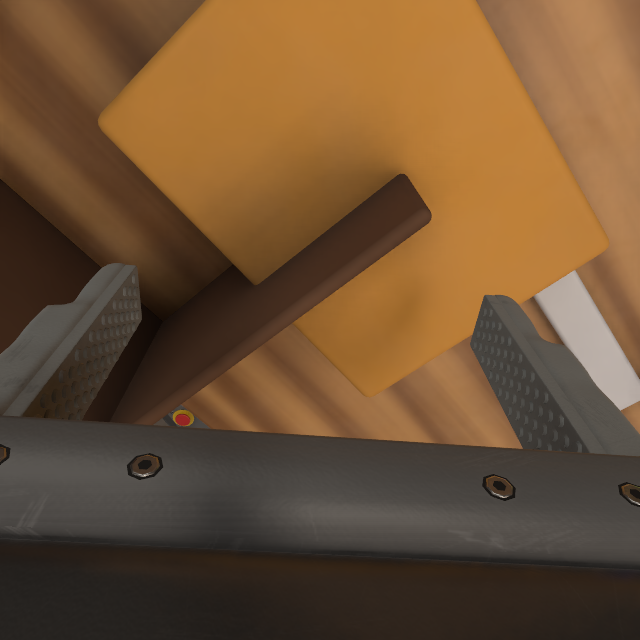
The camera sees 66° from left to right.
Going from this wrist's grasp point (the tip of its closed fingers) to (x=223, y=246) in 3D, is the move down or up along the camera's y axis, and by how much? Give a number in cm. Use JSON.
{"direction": "up", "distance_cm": 2.8}

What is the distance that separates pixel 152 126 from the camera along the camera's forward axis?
19.6 centimetres

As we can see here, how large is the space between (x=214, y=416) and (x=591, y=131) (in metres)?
0.296

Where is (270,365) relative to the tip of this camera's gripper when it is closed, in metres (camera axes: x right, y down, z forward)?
(-0.031, 0.035, 0.174)

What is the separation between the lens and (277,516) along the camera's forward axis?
0.209 feet

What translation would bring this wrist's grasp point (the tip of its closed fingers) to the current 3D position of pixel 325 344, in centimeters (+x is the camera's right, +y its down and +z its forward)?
(0.5, 1.7, 8.3)

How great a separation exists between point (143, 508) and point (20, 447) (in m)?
0.022

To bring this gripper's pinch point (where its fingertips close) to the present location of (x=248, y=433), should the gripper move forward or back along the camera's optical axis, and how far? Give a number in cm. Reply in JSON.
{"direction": "back", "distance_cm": 8.7}

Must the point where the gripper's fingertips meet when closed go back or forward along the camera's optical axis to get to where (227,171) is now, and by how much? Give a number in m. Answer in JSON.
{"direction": "forward", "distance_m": 0.041}

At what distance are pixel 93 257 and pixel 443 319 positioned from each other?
0.207 metres

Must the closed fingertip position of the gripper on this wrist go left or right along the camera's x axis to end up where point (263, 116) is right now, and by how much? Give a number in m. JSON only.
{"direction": "left", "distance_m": 0.019}

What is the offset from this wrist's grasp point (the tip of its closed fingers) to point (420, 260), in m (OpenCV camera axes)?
(0.048, -0.023, 0.061)

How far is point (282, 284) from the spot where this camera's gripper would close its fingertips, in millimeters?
45

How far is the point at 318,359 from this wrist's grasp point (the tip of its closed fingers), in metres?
0.175

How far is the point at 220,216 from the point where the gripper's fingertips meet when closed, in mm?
76

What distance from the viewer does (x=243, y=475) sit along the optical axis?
69mm

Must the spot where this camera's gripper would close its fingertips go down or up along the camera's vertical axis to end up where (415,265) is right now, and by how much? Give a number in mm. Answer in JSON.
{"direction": "up", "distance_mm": 20}

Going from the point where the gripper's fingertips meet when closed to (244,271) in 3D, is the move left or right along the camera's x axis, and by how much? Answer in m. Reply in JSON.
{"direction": "left", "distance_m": 0.032}

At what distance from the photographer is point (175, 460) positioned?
0.070 m

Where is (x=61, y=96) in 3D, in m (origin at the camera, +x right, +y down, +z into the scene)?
(-0.132, -0.114, 0.254)
